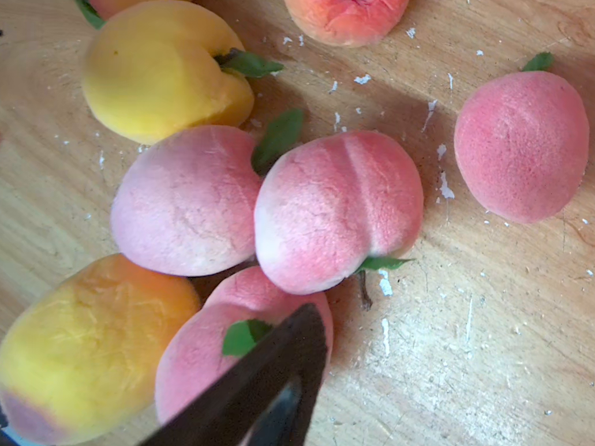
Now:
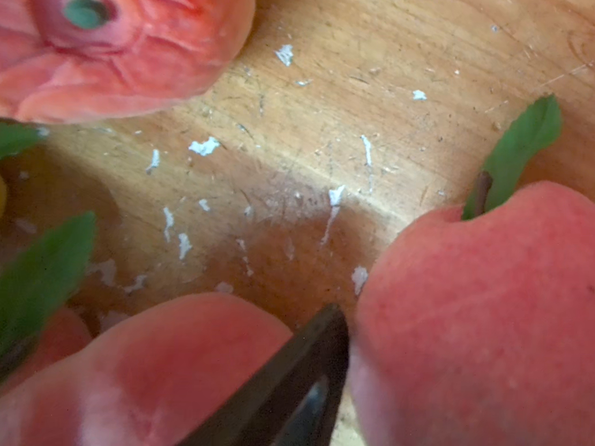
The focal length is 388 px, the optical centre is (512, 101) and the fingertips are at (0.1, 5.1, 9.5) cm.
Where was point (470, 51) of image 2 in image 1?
[507, 31]
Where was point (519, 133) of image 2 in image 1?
[531, 65]
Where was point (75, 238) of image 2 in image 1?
[294, 118]
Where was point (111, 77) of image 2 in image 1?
[364, 13]
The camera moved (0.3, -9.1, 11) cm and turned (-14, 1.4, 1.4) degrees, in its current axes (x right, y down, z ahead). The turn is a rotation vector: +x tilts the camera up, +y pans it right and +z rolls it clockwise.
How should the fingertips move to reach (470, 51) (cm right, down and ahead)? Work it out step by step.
Same point in image 1: (507, 31)
Lens distortion: small
Corrected for the turn = (507, 31) rotated by (14, -1.4, -1.4) degrees = (494, -73)
Parallax in y = -73 − 51 = -124 px
Pixels from centre = -73 − 101 = -174 px
Depth = (focal length × move down − pixels from centre × move ahead) / parallax = (388 × (-9.1) − (-174) × 11) / (-124) = (-3530.8 − (-1914)) / (-124) = -1616.8 / (-124) = 13.0 cm
Right of the camera = (x − centre x) × depth / focal length = (470 − 512) × 13.0 / 388 = -1.4 cm
Down from the camera = (y − centre y) × depth / focal length = (51 − 101) × 13.0 / 388 = -1.7 cm
Offset = (right, down, depth) − fingertips = (-1.4, -1.7, 13.0) − (0.1, 5.1, 9.5) = (-1.5, -6.8, 3.5) cm
If I closed now, would that point be between the fingertips? no
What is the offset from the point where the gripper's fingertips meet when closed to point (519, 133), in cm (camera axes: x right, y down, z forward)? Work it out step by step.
Same point in image 1: (531, 65)
Lens distortion: small
Corrected for the turn = (531, 65) rotated by (14, -1.4, -1.4) degrees = (520, -35)
Parallax in y = -35 − 133 = -168 px
Pixels from centre = -35 − 101 = -136 px
Depth = (focal length × move down − pixels from centre × move ahead) / parallax = (388 × (-9.1) − (-136) × 11) / (-168) = (-3530.8 − (-1496)) / (-168) = -2034.8 / (-168) = 12.1 cm
Right of the camera = (x − centre x) × depth / focal length = (519 − 512) × 12.1 / 388 = 0.2 cm
Down from the camera = (y − centre y) × depth / focal length = (133 − 101) × 12.1 / 388 = 1.0 cm
Offset = (right, down, depth) − fingertips = (0.2, 1.0, 12.1) − (0.1, 5.1, 9.5) = (0.1, -4.1, 2.6) cm
If I closed now, would that point be between the fingertips? no
